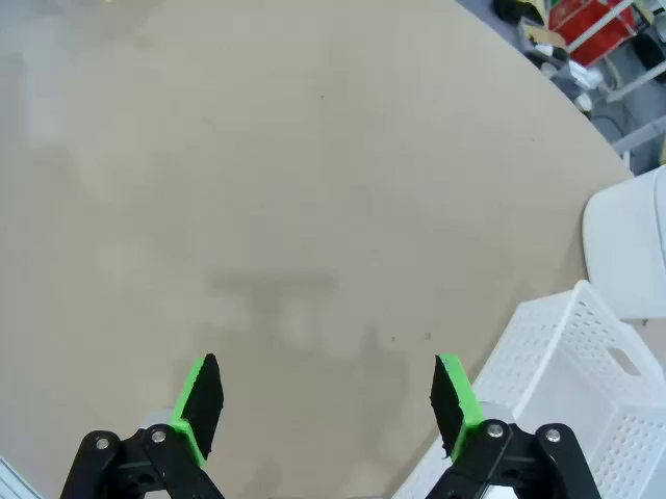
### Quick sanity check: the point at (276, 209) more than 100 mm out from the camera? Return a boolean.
true

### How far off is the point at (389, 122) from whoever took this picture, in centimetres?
27.7 cm

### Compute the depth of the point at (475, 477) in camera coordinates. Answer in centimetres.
7.3 cm

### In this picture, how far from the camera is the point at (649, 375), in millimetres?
220 mm

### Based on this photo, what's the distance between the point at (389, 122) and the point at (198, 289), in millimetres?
186 mm

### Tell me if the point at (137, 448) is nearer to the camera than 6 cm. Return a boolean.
false

